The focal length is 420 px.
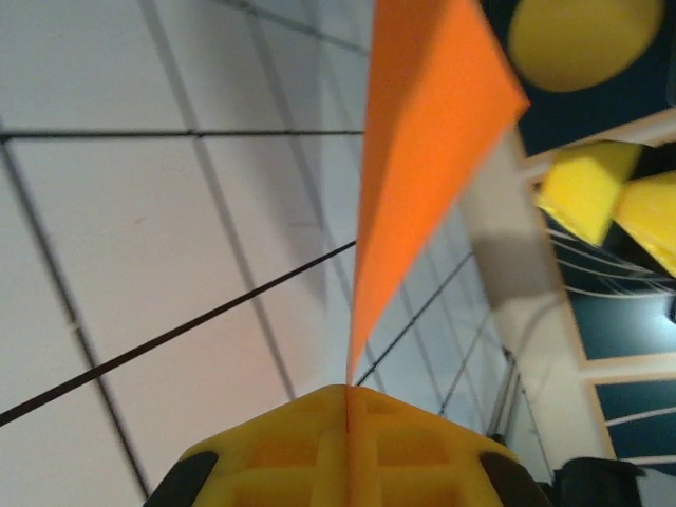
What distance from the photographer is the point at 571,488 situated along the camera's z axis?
16.34 inches

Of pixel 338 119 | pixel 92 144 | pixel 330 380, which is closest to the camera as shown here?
pixel 92 144

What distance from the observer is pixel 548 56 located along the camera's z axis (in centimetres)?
61.6

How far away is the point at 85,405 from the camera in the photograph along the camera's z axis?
6.43 inches

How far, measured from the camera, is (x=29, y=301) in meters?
0.156

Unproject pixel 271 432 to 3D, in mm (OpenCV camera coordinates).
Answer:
(-11, 30, 71)

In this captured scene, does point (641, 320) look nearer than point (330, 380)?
No

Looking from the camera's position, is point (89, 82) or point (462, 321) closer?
point (89, 82)

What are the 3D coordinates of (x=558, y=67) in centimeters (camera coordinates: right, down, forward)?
(33.0, -28.0, 61.4)

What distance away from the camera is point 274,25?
1.137 feet

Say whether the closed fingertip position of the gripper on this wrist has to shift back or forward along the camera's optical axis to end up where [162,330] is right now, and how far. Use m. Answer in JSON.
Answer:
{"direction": "forward", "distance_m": 0.105}

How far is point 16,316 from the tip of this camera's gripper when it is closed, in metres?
0.133

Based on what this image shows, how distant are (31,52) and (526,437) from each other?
790 mm

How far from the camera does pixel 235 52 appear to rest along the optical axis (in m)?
0.294

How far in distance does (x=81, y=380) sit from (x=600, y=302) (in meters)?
0.722

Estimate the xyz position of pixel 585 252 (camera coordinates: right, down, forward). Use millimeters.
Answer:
(393, -5, 653)

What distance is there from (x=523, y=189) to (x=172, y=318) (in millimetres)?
620

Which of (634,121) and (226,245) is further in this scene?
(634,121)

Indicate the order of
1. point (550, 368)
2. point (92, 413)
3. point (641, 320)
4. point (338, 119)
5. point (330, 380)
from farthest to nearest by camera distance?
point (550, 368), point (641, 320), point (338, 119), point (330, 380), point (92, 413)

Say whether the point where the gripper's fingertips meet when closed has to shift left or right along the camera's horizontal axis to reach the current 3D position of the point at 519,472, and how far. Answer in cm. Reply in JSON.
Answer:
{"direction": "right", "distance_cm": 2.5}

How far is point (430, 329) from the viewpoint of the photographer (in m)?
0.463

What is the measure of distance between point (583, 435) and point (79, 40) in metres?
0.873

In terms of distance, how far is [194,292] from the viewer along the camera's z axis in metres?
0.219

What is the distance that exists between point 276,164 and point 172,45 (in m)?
0.098

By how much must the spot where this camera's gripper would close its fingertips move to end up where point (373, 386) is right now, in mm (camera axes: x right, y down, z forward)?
(29, 71, 245)

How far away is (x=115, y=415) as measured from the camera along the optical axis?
0.564ft

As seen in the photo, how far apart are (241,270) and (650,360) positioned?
2.286 ft
